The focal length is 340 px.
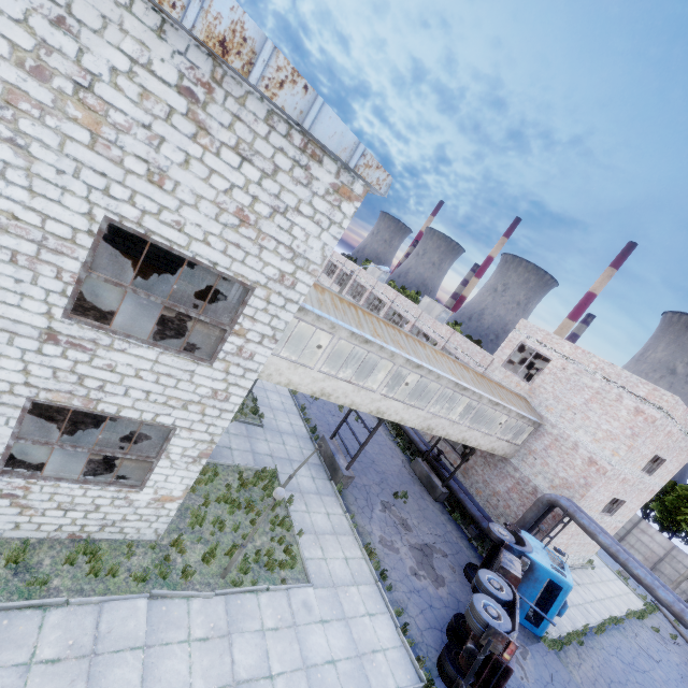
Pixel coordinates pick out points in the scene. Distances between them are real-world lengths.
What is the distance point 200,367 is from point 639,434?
828 inches

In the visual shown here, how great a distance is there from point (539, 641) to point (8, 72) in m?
24.1

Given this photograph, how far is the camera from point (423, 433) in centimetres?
2750

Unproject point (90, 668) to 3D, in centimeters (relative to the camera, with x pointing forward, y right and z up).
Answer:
(693, -510, -653)

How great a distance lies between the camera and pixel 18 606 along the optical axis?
7.05m

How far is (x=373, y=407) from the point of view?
14.6 metres

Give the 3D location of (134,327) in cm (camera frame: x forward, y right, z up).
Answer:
(968, -588, 47)

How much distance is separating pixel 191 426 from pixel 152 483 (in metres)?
1.96

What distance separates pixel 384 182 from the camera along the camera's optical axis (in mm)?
7211

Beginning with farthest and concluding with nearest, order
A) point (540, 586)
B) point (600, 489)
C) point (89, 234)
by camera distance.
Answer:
point (600, 489) > point (540, 586) > point (89, 234)

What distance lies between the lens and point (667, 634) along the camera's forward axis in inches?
922

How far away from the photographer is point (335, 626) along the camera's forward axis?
10.6m

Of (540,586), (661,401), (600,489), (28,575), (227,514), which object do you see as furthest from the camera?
(600,489)

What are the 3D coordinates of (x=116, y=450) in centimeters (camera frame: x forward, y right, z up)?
(815, -539, -253)

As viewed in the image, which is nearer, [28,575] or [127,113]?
[127,113]

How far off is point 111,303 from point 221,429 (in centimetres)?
512

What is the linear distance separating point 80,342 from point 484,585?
1418 cm

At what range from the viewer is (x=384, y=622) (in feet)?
38.3

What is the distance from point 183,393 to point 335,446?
38.5 ft

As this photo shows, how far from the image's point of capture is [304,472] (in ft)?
53.7

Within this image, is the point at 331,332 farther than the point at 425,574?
No

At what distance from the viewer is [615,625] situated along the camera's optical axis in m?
20.5

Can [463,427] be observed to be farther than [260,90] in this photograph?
Yes
